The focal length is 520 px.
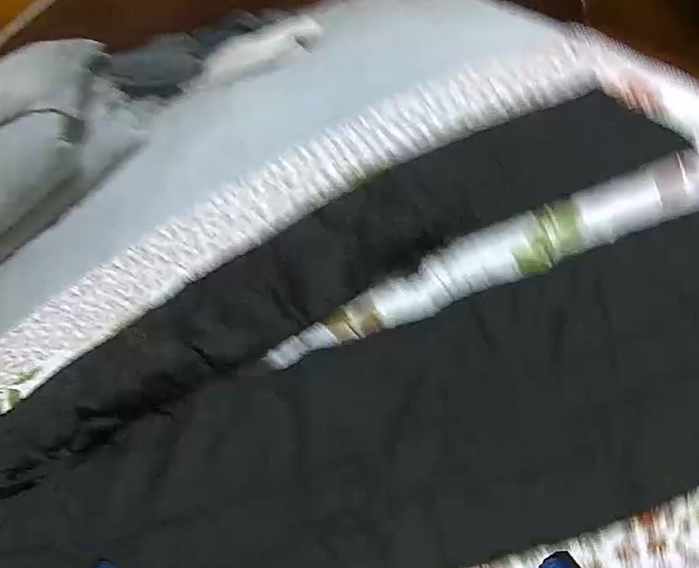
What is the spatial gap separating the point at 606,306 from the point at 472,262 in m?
0.13

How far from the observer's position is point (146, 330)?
571mm

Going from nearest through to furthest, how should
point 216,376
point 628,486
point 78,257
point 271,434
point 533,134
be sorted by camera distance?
1. point 628,486
2. point 271,434
3. point 216,376
4. point 533,134
5. point 78,257

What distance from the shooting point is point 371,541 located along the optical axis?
0.892 ft

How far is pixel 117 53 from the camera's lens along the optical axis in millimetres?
1659

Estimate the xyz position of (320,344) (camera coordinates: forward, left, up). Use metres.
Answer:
(0.421, 0.024, -0.049)

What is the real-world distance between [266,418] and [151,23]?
178.5 centimetres

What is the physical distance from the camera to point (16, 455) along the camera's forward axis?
499 millimetres

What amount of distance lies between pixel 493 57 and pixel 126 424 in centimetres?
73.0

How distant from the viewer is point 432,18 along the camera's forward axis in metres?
1.05

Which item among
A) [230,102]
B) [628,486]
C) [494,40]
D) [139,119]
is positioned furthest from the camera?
[139,119]

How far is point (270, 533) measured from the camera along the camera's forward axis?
30.1cm

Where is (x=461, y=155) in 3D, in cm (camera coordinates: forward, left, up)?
(52.8, -11.7, 14.0)

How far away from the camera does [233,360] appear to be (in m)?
0.44

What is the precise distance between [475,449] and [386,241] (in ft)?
0.71

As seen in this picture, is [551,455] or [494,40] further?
[494,40]

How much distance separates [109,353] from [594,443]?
21.23 inches

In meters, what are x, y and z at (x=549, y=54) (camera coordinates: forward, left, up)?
(0.680, -0.294, 0.360)

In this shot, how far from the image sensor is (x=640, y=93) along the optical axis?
1.709 ft

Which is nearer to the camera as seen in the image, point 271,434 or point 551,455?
point 551,455

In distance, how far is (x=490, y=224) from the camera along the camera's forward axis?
0.43m

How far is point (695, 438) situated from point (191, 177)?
872 mm
